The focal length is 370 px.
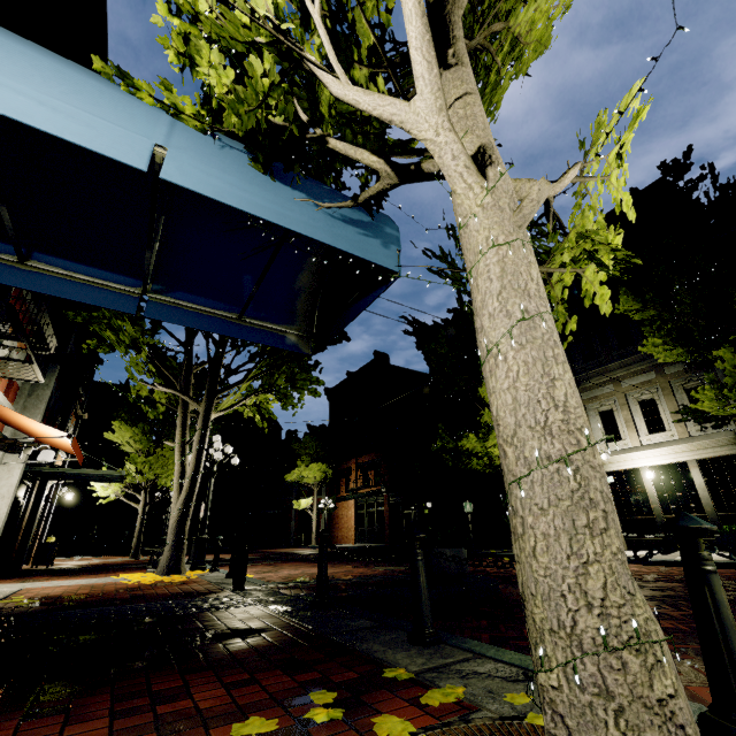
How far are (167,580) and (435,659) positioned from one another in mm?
7396

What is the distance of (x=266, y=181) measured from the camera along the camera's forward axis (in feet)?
9.43

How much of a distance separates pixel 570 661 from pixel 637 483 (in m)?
17.4

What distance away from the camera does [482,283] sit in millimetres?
1597

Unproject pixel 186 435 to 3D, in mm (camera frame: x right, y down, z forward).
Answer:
(-5218, 1938, 10602)

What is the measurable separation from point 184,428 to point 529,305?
36.5 ft

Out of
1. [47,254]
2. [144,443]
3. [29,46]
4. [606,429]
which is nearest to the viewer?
[29,46]

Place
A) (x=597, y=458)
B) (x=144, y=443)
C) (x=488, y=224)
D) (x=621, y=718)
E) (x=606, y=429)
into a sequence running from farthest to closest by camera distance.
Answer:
(x=144, y=443) → (x=606, y=429) → (x=488, y=224) → (x=597, y=458) → (x=621, y=718)

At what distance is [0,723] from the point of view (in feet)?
6.17

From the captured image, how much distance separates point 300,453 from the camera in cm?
3319

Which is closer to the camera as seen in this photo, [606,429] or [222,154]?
[222,154]

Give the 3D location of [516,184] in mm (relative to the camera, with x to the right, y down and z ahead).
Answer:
(861, -1060, 2127)

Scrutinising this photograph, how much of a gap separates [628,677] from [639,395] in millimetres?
17550

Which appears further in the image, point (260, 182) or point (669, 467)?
point (669, 467)

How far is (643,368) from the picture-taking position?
15039 millimetres

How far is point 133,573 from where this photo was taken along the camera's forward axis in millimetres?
10016

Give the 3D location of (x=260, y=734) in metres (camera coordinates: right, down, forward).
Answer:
(-0.51, 1.73, 1.74)

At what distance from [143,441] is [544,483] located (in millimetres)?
19825

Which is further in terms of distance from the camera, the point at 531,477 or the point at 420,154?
the point at 420,154

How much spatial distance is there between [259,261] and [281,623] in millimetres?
4095

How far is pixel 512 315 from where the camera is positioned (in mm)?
1458

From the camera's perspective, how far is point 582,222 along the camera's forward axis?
3.00 metres

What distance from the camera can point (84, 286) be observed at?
369 centimetres
